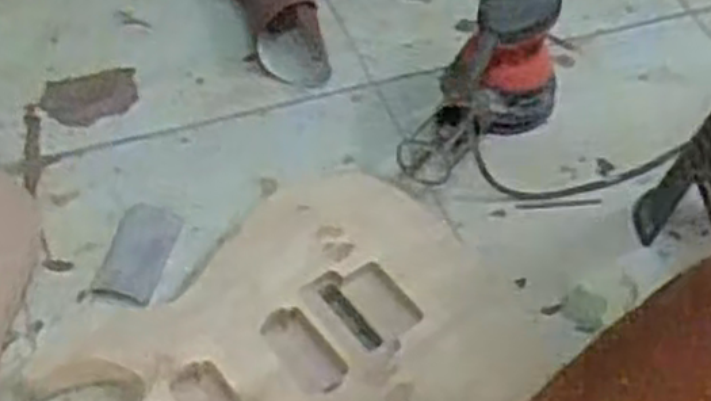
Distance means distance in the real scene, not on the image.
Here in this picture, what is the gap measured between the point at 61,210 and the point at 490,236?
1.330ft

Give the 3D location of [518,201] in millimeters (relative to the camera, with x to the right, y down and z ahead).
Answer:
(156, 0, 991)

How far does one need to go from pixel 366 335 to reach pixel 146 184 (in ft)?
0.879

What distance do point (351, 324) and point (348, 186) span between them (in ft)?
0.462

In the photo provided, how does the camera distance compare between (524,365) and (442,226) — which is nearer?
(524,365)

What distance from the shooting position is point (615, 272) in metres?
0.951

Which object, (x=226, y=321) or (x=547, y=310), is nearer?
(x=226, y=321)

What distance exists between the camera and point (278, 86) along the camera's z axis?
42.12 inches

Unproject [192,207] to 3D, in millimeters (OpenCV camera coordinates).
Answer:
(-153, 7, 952)

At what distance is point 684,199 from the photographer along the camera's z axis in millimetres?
934

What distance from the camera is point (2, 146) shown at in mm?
983

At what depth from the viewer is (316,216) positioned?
903mm

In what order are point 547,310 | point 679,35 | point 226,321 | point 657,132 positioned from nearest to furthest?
point 226,321
point 547,310
point 657,132
point 679,35

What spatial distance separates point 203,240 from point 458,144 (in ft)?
0.867

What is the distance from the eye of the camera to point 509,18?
0.995 metres

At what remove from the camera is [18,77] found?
1.027 metres

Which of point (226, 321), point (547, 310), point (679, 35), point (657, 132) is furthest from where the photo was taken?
point (679, 35)

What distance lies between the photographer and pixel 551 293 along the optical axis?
0.928 metres

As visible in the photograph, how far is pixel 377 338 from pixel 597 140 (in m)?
0.338

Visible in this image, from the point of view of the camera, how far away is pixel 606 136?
103.8cm

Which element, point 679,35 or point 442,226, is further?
point 679,35

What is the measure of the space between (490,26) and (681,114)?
237mm

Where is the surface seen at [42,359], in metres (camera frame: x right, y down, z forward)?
(-0.262, 0.133, 0.848)
